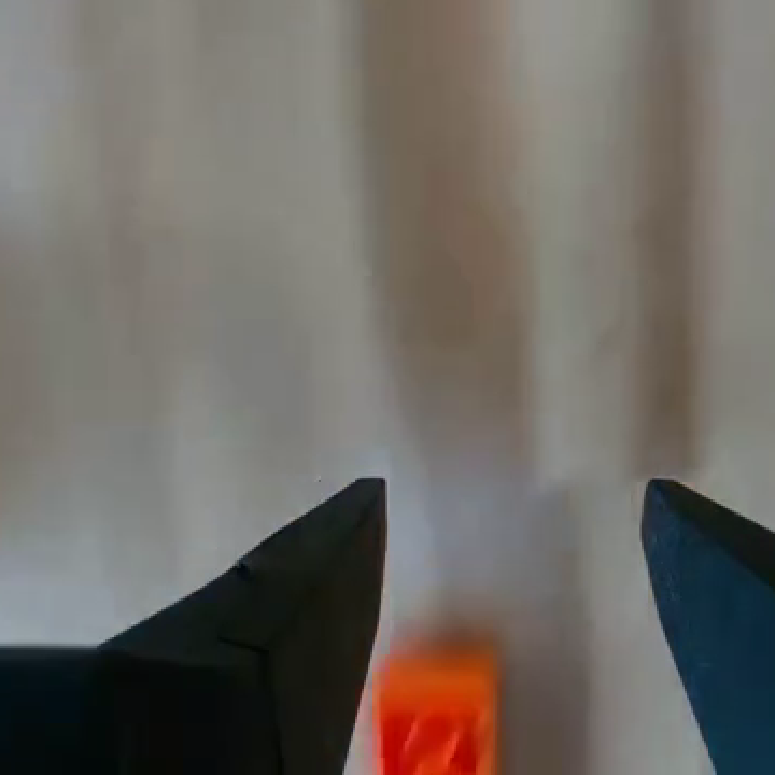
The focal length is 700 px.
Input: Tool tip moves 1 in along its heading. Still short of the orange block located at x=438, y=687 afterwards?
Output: yes
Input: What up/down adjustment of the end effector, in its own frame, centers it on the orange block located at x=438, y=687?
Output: down 3.4 in
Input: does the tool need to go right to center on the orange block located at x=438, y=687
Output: no
